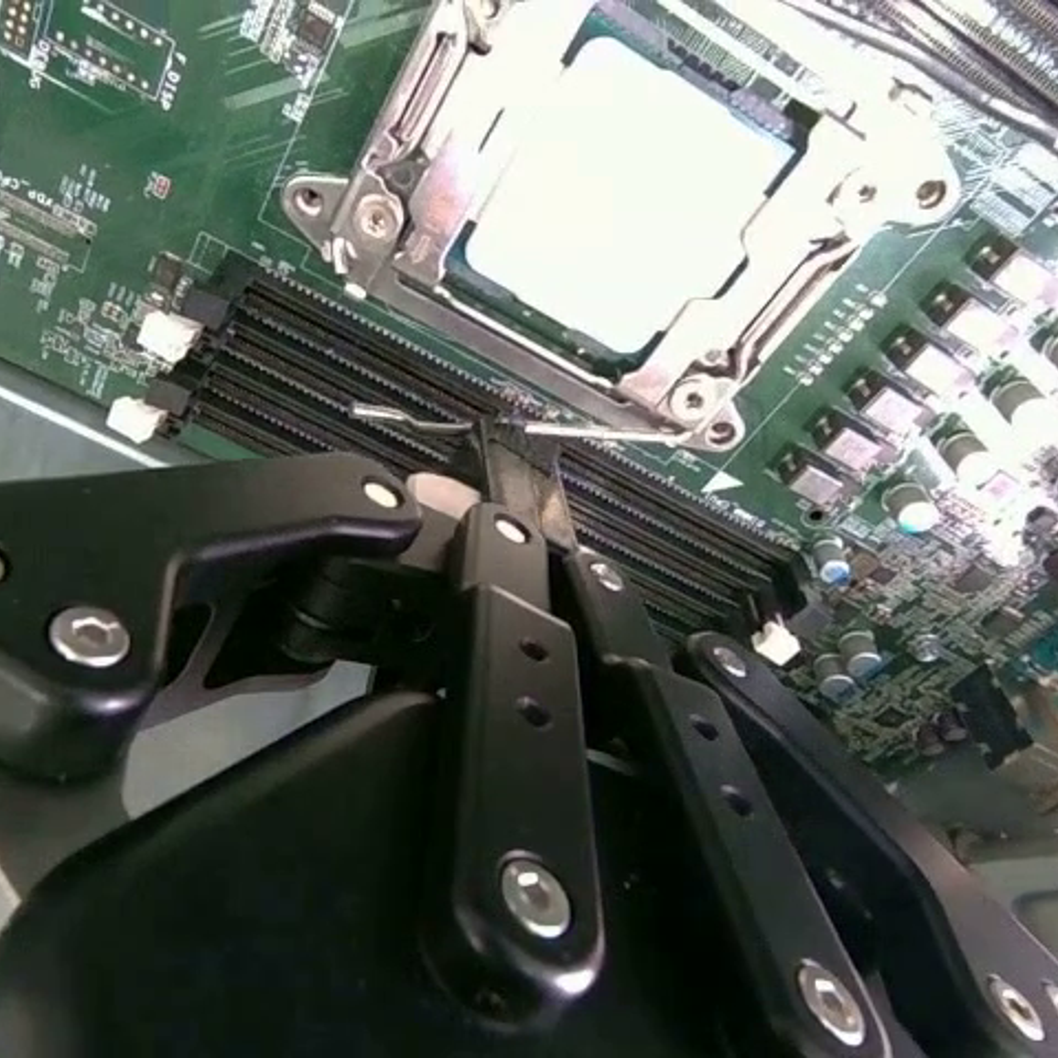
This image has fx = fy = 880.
(1) What's the z-distance of the lever from the camera in meters?
Solution: 0.182
(2) Determine the physical width of the cpu. Answer in meters.
Solution: 0.043
